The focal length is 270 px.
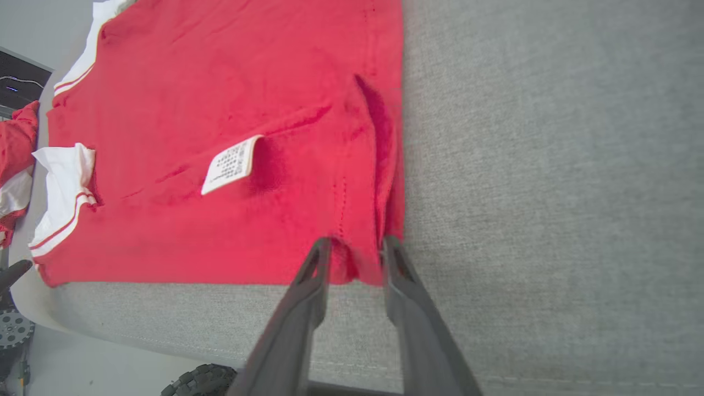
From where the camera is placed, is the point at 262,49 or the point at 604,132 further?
the point at 262,49

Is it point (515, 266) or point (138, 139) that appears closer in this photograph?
point (515, 266)

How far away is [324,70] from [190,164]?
10.1cm

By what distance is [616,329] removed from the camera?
87 millimetres

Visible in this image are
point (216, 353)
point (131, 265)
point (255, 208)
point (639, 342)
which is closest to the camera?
point (639, 342)

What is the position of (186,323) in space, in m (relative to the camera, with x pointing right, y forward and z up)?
(-0.109, 0.175, -0.068)

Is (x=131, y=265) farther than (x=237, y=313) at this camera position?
Yes

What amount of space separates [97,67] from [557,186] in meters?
0.365

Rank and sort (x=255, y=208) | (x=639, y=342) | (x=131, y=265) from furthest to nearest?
(x=131, y=265) > (x=255, y=208) > (x=639, y=342)

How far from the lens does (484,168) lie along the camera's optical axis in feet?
0.359

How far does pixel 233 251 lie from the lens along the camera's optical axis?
0.486ft

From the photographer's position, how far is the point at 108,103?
0.741ft

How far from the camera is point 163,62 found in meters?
0.196

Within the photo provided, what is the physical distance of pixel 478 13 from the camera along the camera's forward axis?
114mm

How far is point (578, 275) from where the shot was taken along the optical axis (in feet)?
0.305

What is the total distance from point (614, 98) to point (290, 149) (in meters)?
0.130

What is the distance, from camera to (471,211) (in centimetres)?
11.0

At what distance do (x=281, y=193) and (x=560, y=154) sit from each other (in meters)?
0.118

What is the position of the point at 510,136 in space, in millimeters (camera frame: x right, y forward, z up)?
(62, 106, 33)

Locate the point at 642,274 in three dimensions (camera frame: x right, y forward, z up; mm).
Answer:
(95, 85, -18)

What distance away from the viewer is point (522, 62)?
10.6 centimetres

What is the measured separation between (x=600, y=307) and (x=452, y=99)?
0.313 ft
